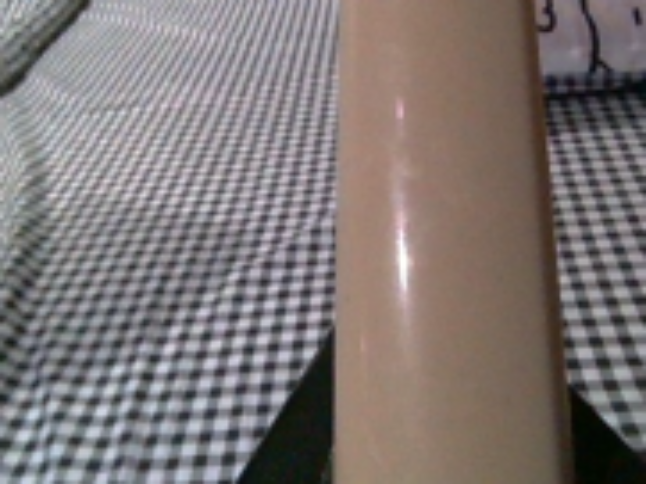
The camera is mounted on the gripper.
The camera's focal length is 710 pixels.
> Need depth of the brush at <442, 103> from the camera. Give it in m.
0.078
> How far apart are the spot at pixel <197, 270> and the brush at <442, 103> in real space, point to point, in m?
0.617
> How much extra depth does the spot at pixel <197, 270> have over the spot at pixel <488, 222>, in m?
0.605
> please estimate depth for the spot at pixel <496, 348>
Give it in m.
0.072
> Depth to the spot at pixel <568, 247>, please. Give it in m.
0.594
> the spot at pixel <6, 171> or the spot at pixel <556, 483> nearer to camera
spot at pixel <556, 483>
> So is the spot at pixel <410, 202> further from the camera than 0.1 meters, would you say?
no
